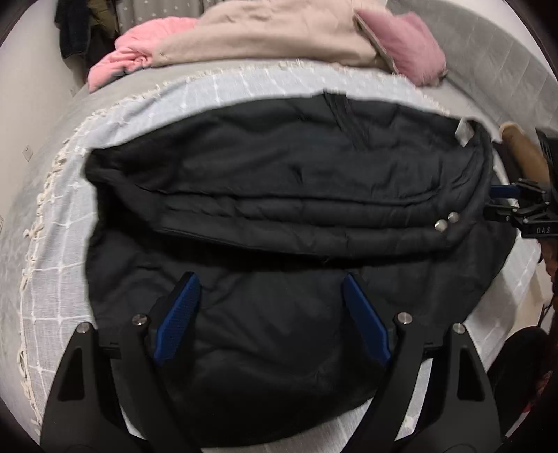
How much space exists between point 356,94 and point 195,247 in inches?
21.08

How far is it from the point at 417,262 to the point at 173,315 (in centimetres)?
17.4

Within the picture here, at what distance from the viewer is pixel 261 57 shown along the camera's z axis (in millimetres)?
499

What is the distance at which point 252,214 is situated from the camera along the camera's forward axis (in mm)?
137

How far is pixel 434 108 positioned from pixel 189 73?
0.820 m

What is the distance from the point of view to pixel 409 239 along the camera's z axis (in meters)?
0.133

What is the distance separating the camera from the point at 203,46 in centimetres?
46.7

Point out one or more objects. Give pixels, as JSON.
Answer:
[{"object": "black padded coat", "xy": [279, 195]}, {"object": "mauve pillow", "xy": [411, 48]}, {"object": "checked throw", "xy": [59, 278]}, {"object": "bed", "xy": [496, 69]}, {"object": "pale label", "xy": [466, 134]}]

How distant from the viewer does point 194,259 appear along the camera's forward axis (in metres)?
0.147

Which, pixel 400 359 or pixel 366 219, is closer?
pixel 400 359

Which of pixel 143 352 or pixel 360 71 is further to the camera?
pixel 360 71

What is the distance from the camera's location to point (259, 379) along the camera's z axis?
0.104 m

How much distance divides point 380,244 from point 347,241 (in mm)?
25

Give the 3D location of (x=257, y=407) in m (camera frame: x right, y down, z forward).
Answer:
(-0.008, 0.108, 0.092)

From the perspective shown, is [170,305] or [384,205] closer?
[170,305]

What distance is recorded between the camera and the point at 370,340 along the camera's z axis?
0.246 ft

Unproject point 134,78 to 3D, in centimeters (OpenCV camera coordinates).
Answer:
(-46.3, -49.4, 49.4)

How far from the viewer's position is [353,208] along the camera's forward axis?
0.134 m
